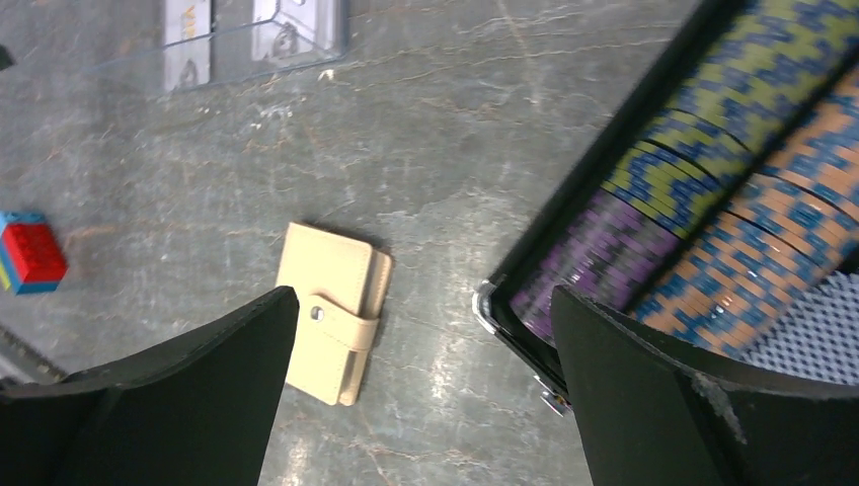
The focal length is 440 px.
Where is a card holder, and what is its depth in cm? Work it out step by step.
Pixel: (335, 270)
Endpoints: (302, 390), (343, 237)
Size in pixels = sqrt((343 - 302)**2 + (390 - 237)**2) = 158 px
Actual size ~ 10.3 cm
Depth = focal length * actual size / size in pixels = 440 * 10.3 / 158 = 28.7 cm
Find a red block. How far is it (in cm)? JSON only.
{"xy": [30, 245], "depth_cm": 43.7}
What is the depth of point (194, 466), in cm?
8.4
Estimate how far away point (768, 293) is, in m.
0.154
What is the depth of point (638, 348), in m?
0.089
